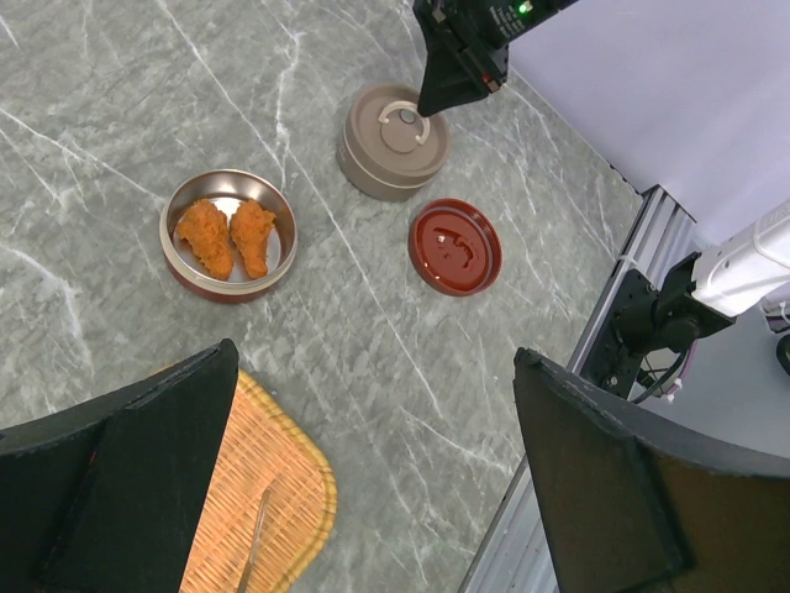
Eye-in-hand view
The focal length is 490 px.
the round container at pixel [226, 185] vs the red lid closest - The round container
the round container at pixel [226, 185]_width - 4.5 inches
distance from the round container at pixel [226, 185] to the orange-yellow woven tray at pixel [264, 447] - 9.3 inches
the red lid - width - 4.6 inches
